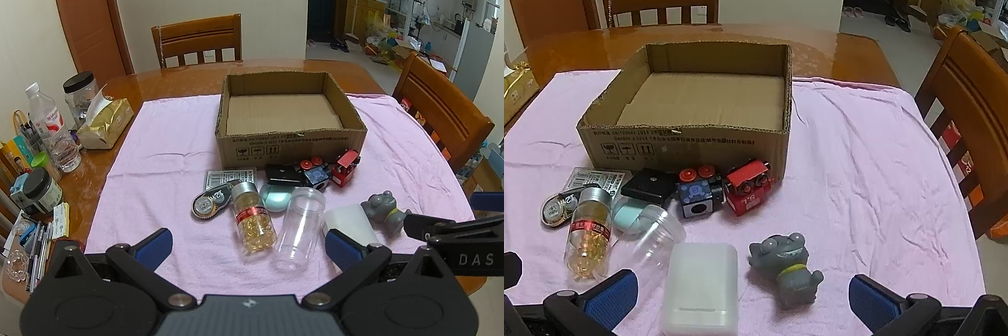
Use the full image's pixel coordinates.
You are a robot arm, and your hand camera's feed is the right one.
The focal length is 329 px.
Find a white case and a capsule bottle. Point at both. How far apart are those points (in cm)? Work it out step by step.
White case: pixel (702, 290), depth ≈ 26.5 cm
Capsule bottle: pixel (589, 238), depth ≈ 30.2 cm
Offset across the image ≈ 12.6 cm
Depth offset = 30.2 - 26.5 = 3.7 cm
Total distance = √(offset across the image² + depth offset²) = √(12.6² + 3.7²) = 13.1 cm
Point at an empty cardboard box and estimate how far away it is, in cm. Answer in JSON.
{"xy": [684, 150], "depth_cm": 36.3}
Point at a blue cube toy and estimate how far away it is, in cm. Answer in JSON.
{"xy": [699, 196], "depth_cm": 34.7}
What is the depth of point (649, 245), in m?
0.316
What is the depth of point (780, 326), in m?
0.285
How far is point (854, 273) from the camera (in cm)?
31.6
